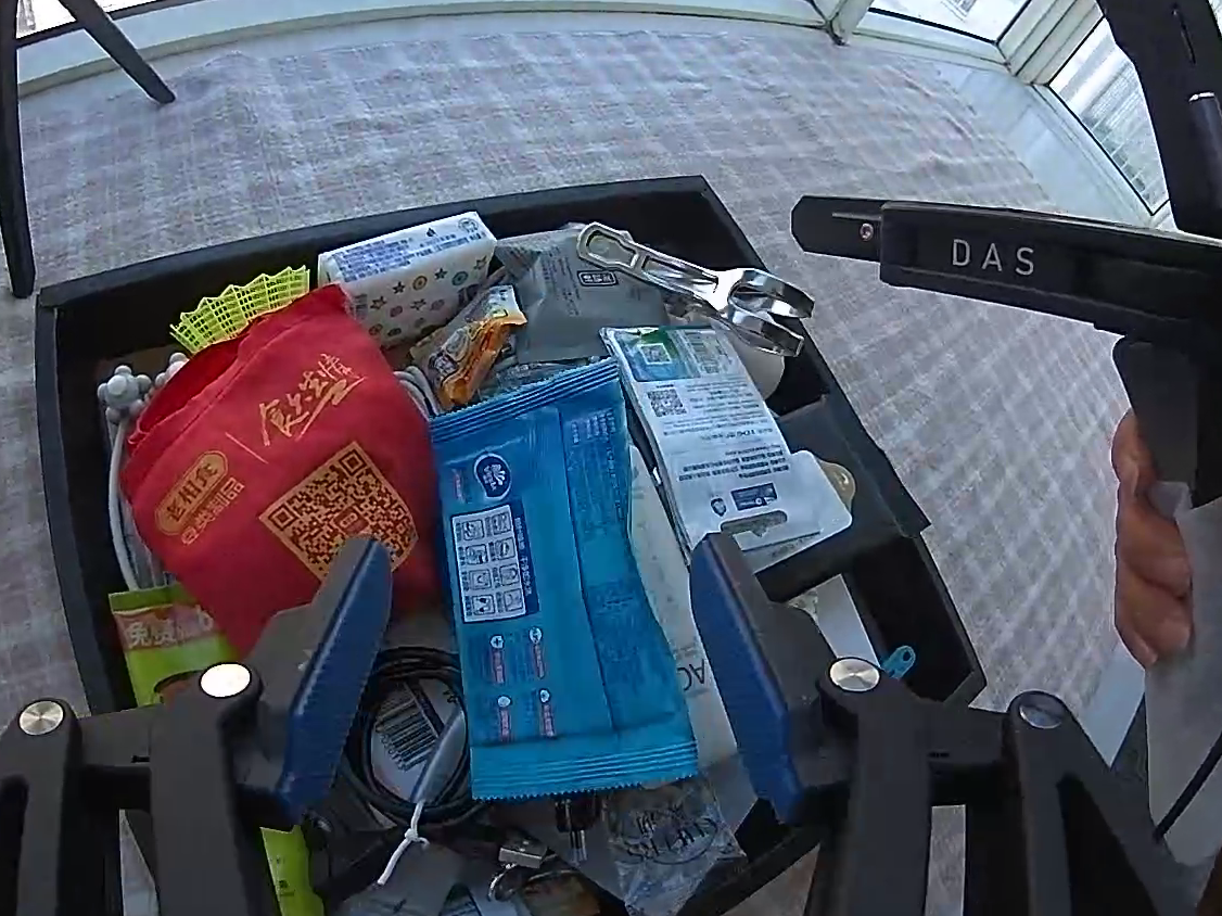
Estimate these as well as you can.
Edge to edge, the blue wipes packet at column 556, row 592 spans 5.5 centimetres.
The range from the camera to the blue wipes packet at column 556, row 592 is 18.3 centimetres.
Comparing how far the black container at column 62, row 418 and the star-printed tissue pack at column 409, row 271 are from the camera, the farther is the star-printed tissue pack.
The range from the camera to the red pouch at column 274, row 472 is 17.4 centimetres.
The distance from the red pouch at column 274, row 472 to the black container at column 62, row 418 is 10.8 centimetres.
